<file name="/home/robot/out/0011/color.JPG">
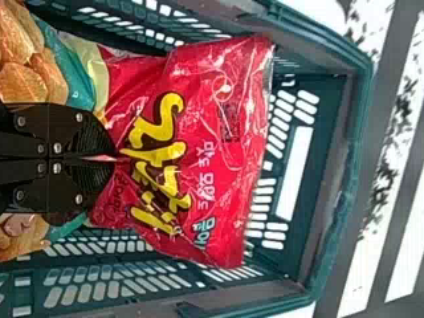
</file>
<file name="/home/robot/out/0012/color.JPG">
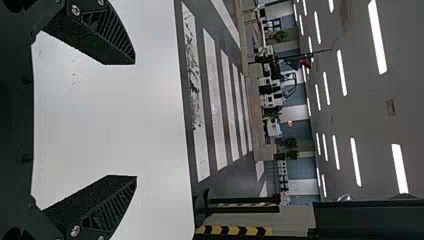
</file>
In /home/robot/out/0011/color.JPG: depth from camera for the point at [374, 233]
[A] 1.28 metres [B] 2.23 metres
B
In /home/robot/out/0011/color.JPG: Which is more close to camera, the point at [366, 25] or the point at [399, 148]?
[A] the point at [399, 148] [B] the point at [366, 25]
B
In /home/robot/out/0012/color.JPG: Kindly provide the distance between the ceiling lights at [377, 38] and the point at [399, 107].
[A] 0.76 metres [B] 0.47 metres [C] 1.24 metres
C
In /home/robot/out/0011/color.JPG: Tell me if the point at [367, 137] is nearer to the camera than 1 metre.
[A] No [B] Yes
A
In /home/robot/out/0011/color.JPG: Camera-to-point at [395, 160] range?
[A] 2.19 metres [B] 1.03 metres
A
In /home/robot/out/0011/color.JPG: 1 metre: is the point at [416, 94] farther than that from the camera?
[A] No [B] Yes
B
